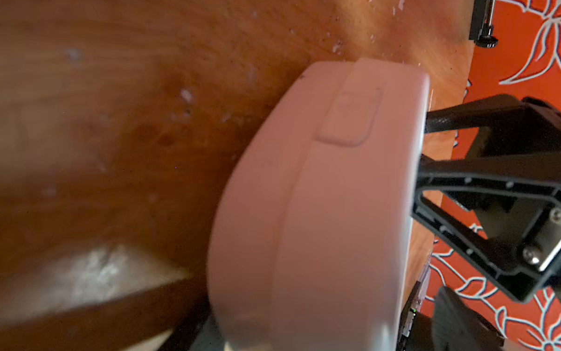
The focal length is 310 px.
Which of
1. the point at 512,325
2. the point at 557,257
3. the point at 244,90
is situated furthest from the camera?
the point at 512,325

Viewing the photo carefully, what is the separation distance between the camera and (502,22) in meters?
0.604

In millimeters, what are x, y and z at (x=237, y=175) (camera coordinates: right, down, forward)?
(-10, 0, 84)

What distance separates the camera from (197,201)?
0.282 ft

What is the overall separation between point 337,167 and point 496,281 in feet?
0.443

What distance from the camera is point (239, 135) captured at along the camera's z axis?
91 mm

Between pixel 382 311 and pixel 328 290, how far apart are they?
0.040ft

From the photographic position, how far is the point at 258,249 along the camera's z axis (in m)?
0.079

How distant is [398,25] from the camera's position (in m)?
0.171

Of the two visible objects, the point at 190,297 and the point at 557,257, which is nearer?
the point at 190,297

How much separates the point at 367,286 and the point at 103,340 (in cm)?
5.6

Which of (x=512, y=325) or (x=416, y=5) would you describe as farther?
(x=512, y=325)

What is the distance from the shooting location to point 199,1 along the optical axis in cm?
6.8

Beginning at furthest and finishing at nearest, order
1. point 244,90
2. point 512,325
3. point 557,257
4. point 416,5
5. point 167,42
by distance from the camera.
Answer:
point 512,325
point 416,5
point 557,257
point 244,90
point 167,42

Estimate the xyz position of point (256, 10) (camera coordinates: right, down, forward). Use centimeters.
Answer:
(-0.6, -4.1, 8.1)

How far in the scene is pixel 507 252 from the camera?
14.4 centimetres

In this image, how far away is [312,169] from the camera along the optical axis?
0.257 ft

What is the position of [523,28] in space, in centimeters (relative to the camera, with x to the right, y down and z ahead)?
(53.2, -29.8, 58.1)

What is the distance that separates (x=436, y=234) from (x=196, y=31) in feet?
0.483

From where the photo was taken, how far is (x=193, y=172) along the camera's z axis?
0.269 ft

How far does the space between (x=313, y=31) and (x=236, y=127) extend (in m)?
0.044

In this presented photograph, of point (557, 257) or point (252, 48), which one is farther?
point (557, 257)

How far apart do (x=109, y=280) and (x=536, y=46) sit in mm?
818
